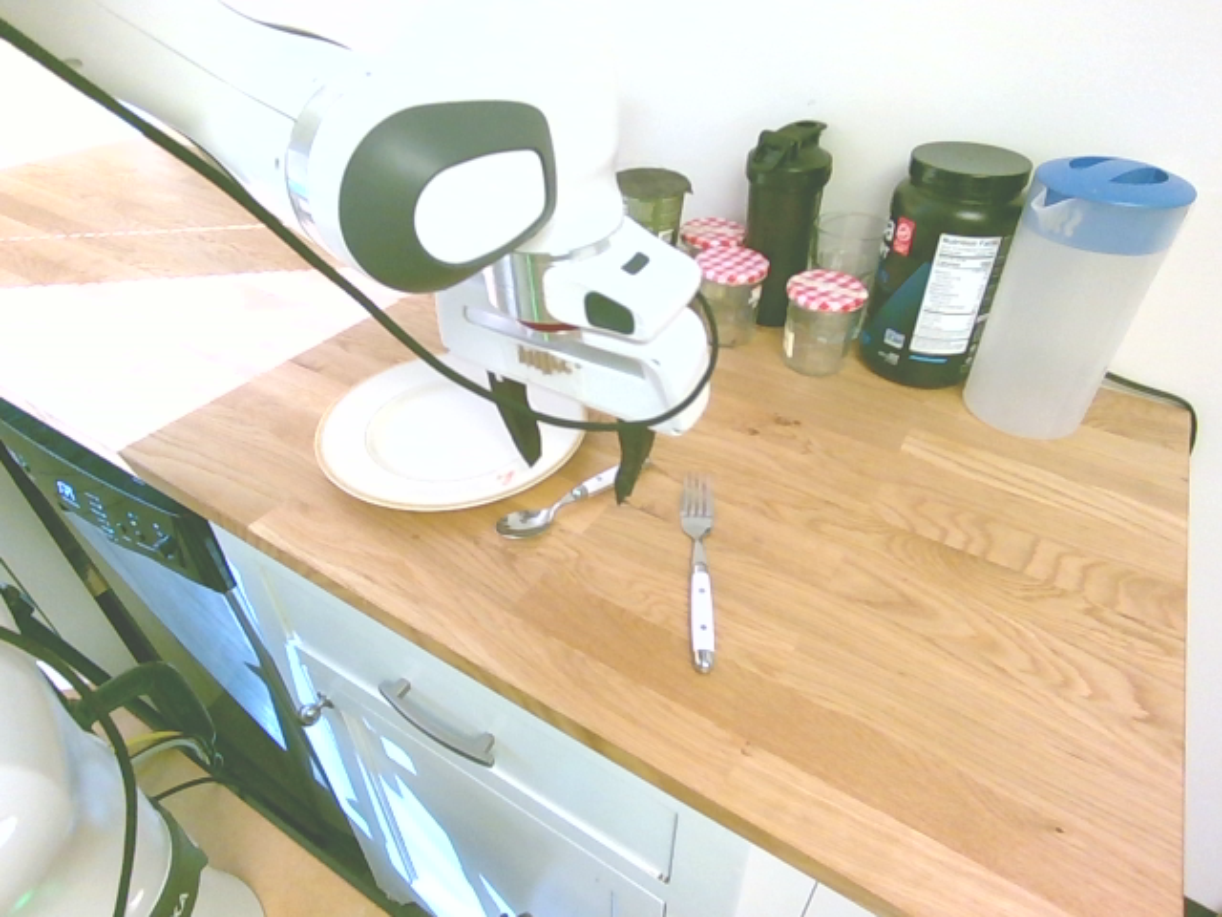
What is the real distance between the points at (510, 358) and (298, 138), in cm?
21.1
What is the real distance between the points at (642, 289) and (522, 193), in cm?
9.9
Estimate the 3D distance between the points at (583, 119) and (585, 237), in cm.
6.2
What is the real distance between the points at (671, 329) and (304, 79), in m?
0.221
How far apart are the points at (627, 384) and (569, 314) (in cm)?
6.4
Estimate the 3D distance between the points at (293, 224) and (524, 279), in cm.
12.2
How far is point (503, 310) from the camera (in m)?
0.494
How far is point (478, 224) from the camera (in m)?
0.335
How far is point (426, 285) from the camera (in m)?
0.346
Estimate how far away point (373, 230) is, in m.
0.318
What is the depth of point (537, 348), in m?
0.497
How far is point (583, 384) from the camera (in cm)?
49.5
